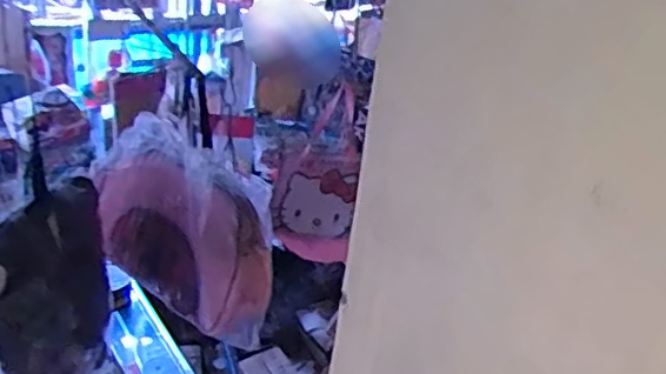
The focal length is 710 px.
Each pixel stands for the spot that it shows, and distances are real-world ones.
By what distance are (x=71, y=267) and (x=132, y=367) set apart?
31.86 inches

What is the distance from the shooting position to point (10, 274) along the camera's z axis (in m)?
1.122

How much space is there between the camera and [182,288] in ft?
4.434

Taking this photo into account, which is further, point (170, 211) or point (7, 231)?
point (170, 211)

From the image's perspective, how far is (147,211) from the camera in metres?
1.358

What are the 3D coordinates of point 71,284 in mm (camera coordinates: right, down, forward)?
(-430, 159, 1171)

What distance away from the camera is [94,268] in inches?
46.67

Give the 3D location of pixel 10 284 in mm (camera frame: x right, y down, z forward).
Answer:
(-513, 154, 1133)

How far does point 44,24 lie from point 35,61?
2.199ft

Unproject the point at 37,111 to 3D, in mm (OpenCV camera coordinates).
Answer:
(-985, -253, 2375)

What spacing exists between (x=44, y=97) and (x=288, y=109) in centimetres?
82.7

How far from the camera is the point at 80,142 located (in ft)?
8.592

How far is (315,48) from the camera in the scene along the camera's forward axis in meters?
2.519

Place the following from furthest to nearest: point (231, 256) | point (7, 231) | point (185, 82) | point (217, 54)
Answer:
point (217, 54) → point (185, 82) → point (231, 256) → point (7, 231)

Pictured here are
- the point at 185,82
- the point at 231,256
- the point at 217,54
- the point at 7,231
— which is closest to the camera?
the point at 7,231

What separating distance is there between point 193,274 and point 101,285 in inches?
7.86

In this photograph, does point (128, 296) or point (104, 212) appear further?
point (128, 296)

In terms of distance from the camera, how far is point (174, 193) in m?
1.331

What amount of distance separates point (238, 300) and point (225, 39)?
1.407 meters

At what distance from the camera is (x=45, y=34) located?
262.3cm

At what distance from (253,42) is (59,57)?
76.8cm

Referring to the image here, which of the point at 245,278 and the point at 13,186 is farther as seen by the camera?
the point at 13,186

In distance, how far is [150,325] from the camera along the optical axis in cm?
250.1
